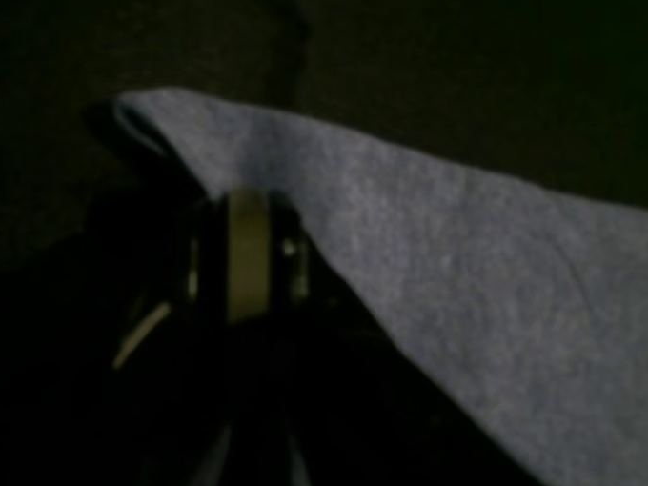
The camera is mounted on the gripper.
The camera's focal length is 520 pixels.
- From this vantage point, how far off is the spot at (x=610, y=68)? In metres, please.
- 0.186m
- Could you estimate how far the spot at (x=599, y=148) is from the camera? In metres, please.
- 0.177m
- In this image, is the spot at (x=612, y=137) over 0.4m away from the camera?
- nope
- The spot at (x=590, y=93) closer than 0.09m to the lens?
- nope
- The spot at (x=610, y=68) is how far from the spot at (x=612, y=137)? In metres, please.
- 0.024m
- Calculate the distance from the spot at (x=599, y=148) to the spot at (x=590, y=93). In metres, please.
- 0.018m
